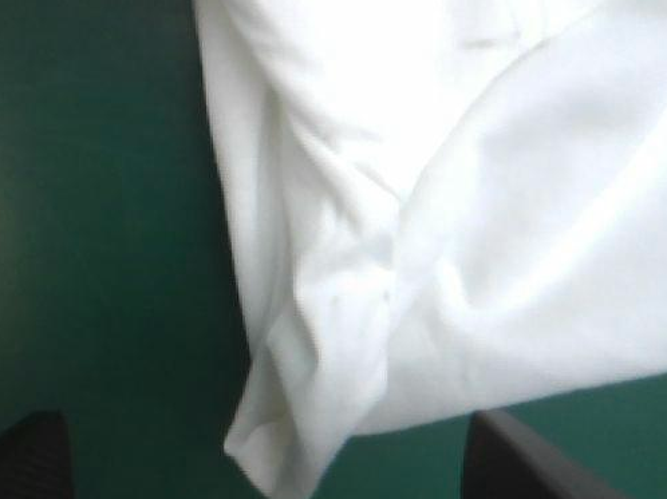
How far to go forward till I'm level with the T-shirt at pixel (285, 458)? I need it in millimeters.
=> Around 15 mm
